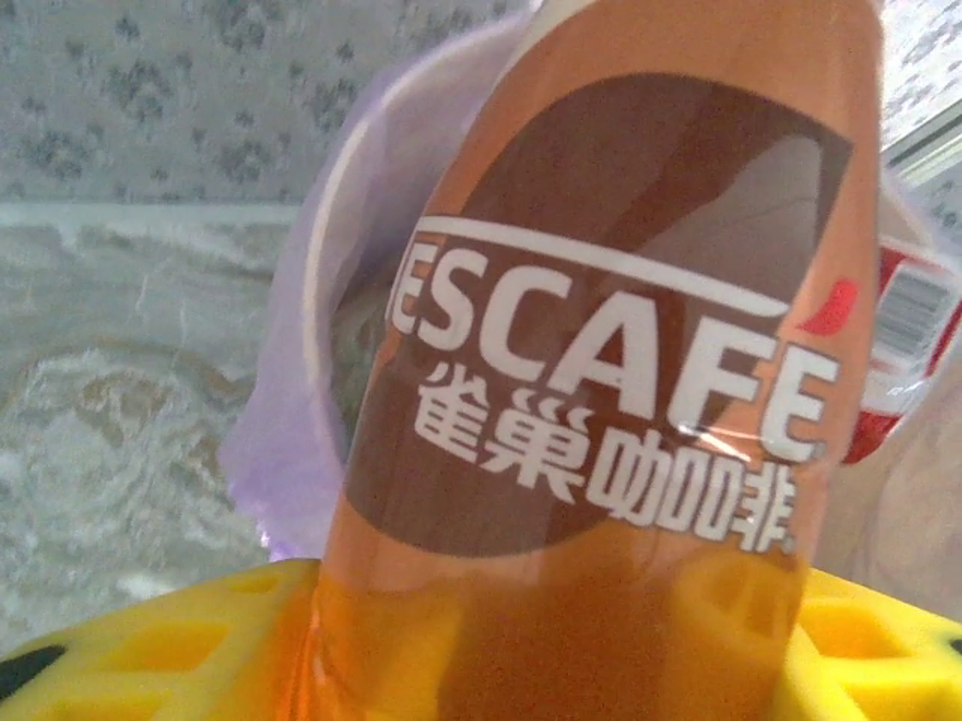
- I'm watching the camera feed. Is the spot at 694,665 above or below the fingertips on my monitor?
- In the image, the spot at 694,665 is below the fingertips.
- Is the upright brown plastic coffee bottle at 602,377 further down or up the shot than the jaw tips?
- The upright brown plastic coffee bottle at 602,377 is further up in the shot.
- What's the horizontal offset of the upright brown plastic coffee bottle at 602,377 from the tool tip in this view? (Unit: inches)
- About 0.4 in to the right, I think.
